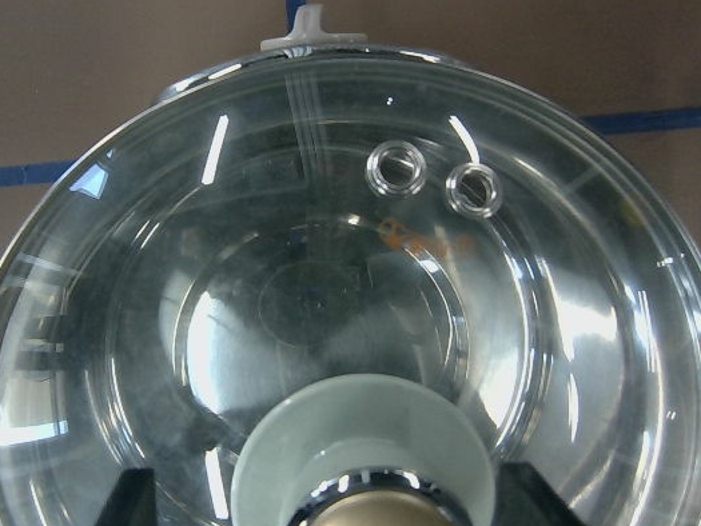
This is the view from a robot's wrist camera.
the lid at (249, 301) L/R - Left
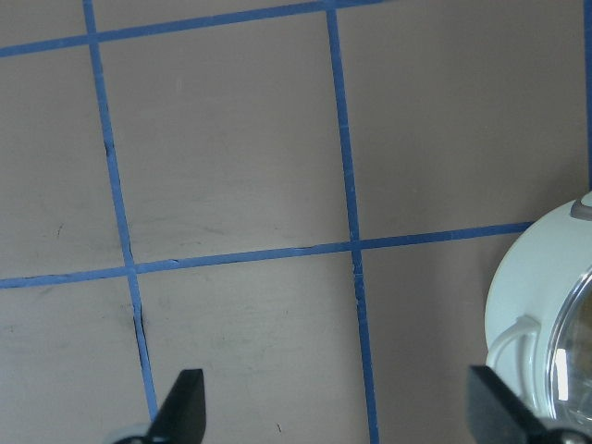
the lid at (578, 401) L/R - Right
